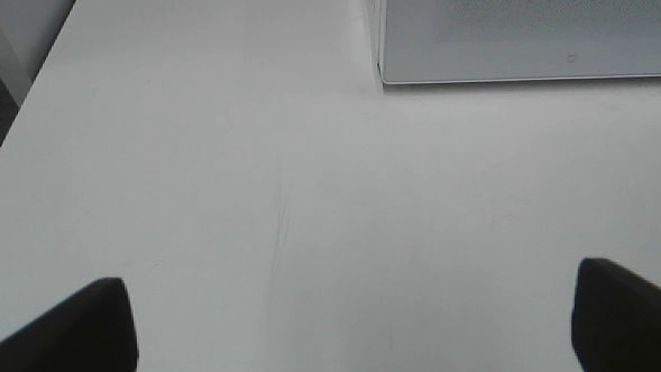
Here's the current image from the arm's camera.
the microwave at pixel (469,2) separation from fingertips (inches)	16.3
